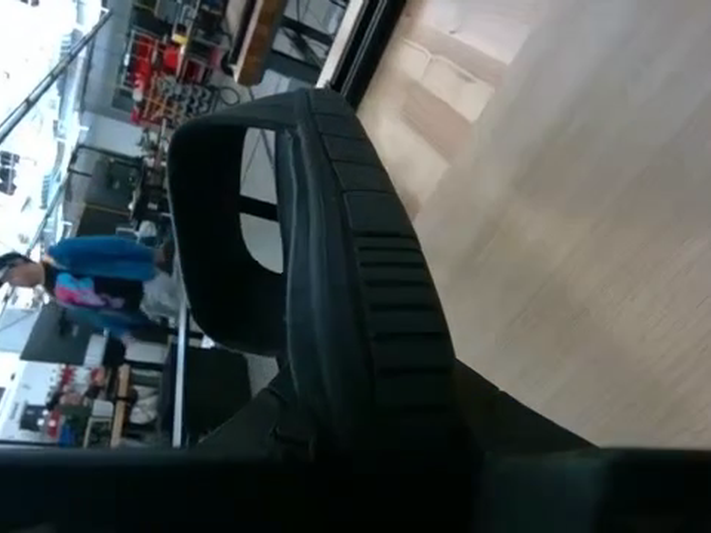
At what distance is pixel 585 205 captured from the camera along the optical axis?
234 millimetres

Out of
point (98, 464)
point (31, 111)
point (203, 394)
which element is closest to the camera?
point (98, 464)

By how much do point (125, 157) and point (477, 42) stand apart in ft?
15.219

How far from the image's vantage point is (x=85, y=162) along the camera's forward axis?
13.828 ft

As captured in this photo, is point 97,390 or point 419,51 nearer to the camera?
point 419,51

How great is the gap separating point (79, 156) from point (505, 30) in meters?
4.739

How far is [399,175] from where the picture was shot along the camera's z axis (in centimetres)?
42.9

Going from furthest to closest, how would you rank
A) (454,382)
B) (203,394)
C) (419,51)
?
(203,394), (419,51), (454,382)

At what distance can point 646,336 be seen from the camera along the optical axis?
0.660 ft

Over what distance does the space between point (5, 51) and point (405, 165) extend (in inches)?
186.01

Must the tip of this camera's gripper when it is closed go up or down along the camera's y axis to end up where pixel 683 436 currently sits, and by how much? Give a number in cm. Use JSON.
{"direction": "down", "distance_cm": 4.4}

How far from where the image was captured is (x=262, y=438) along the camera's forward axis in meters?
0.060

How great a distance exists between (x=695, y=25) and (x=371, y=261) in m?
0.205

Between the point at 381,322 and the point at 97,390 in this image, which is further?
the point at 97,390

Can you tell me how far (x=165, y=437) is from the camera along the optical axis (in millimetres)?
3222

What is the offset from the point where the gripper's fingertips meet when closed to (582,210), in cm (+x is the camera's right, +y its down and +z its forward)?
(10.4, -4.7, 12.6)

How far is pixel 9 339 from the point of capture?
3649 millimetres

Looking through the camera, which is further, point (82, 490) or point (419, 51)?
point (419, 51)

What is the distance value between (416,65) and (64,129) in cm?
458.0

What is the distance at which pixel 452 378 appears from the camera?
0.075m

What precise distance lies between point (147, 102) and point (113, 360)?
242.8 centimetres

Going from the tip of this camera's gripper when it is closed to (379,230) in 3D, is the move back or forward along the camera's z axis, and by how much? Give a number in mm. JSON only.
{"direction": "back", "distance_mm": 22}

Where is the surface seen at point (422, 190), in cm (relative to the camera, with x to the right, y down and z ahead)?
(5.4, -6.1, 39.1)

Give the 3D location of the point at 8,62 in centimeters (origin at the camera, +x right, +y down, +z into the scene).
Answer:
(-286.2, -168.0, 378.7)

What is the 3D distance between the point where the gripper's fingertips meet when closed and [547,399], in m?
0.160

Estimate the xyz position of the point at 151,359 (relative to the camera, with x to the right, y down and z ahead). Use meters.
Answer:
(-1.540, 0.699, 3.539)

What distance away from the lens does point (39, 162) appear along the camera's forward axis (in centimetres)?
397.7
